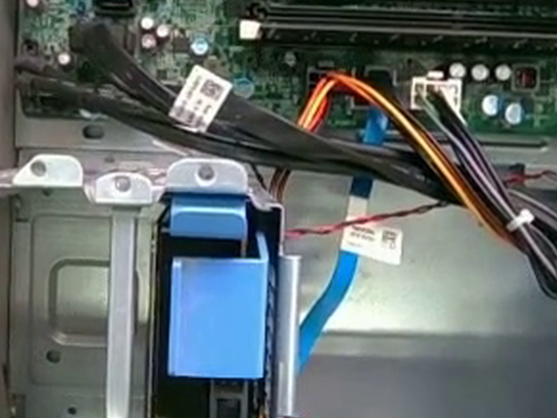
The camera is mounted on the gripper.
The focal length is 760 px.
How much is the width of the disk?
2.1 centimeters

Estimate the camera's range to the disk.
16.6 centimeters

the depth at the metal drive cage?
32.1 centimeters

